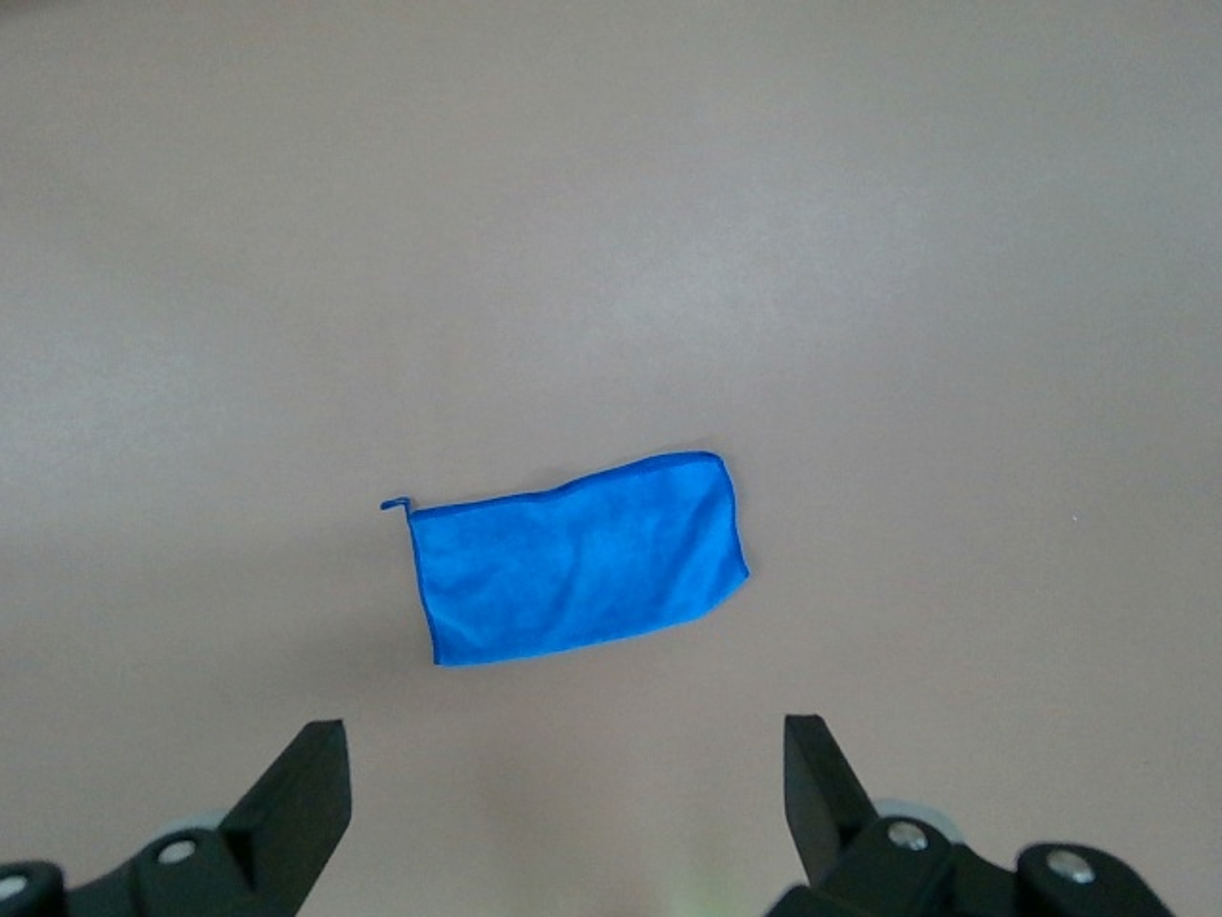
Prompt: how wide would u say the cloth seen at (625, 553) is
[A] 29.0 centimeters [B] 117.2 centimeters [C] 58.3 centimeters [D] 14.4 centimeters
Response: [D] 14.4 centimeters

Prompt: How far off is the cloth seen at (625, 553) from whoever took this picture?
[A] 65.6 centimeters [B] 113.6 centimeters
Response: [A] 65.6 centimeters

